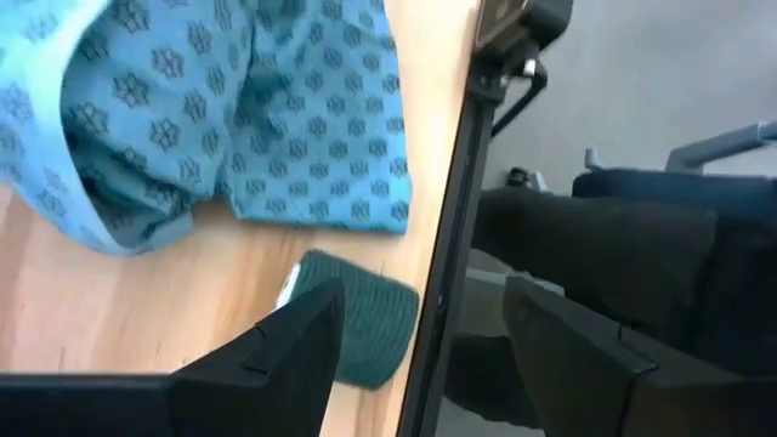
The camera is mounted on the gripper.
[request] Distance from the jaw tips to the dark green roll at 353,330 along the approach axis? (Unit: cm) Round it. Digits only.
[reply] 3
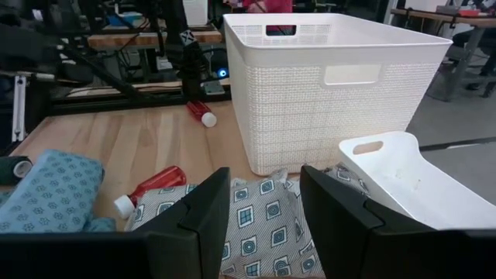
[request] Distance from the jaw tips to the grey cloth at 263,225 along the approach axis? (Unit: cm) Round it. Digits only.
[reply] 12
